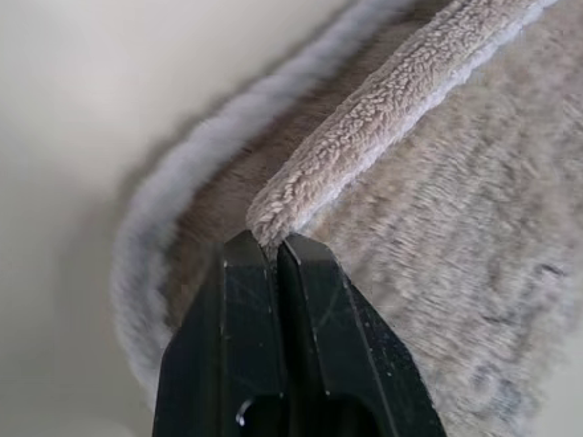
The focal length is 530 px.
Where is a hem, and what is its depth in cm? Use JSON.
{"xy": [423, 62], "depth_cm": 10.3}
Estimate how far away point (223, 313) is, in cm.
6.9
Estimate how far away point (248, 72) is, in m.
0.12
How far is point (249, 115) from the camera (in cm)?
11.9
